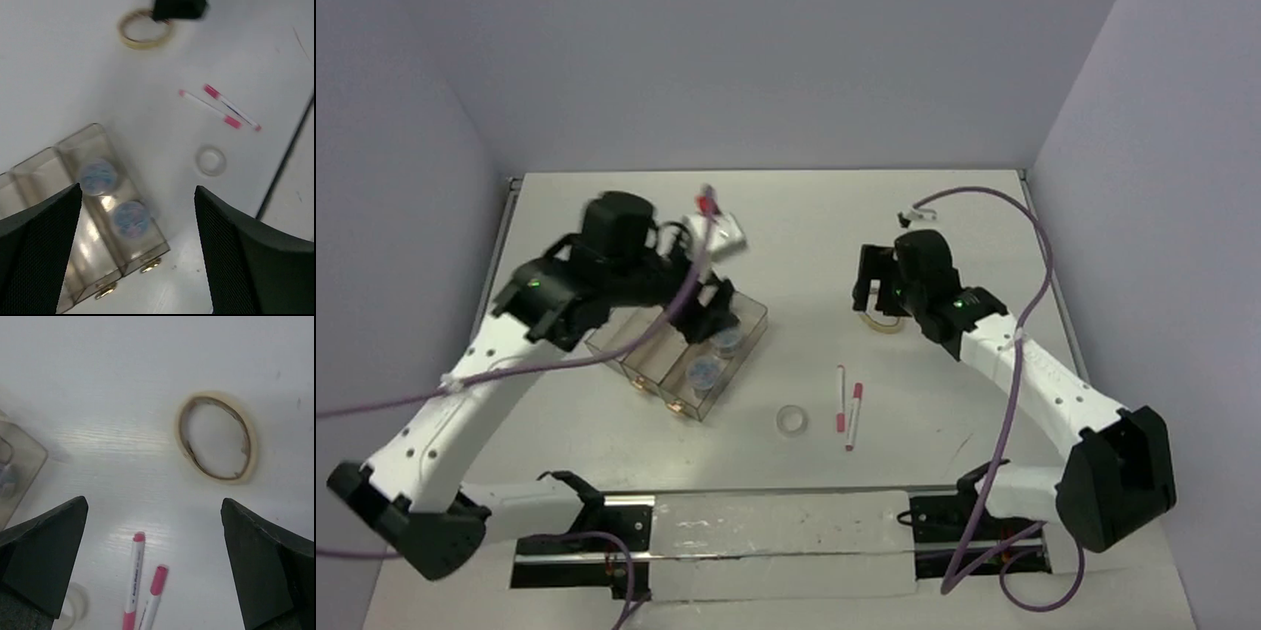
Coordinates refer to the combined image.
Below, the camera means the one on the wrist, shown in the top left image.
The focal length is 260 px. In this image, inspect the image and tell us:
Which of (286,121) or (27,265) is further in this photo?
(286,121)

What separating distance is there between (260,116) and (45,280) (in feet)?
1.45

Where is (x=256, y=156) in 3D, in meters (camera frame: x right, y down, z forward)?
(0.172, 0.000, 0.448)

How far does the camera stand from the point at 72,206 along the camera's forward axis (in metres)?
0.13

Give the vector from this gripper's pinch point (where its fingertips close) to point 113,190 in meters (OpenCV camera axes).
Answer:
(-0.064, 0.039, 0.286)

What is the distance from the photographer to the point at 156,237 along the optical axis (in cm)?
42.6

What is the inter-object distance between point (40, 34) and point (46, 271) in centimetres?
49.2

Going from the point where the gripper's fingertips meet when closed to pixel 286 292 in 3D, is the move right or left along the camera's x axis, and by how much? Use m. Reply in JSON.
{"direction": "right", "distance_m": 0.041}

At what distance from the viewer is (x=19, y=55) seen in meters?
0.46

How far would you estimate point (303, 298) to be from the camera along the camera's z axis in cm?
5.3

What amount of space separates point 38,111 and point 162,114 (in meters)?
0.22

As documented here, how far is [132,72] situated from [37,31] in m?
0.20

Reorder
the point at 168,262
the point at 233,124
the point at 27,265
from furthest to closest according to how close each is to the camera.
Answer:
1. the point at 233,124
2. the point at 168,262
3. the point at 27,265

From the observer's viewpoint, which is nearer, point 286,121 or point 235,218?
point 235,218

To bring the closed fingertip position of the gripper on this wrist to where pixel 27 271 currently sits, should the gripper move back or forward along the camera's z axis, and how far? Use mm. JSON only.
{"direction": "back", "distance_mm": 66}

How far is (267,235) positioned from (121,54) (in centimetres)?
45.3

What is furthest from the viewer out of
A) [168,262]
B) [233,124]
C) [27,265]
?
[233,124]

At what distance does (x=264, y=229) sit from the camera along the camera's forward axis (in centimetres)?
8.7

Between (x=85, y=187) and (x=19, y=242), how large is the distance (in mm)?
318

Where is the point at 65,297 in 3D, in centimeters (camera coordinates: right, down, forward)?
(-15.0, 23.1, 40.8)

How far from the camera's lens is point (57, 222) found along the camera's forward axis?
111 millimetres

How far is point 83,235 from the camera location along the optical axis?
0.42 m

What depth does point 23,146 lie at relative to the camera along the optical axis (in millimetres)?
441

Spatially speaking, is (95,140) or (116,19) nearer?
(95,140)

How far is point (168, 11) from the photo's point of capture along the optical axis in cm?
28.8

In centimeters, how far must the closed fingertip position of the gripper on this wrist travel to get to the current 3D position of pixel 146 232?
29.6

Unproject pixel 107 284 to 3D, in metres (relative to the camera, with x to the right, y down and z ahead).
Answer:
(-0.076, 0.194, 0.385)
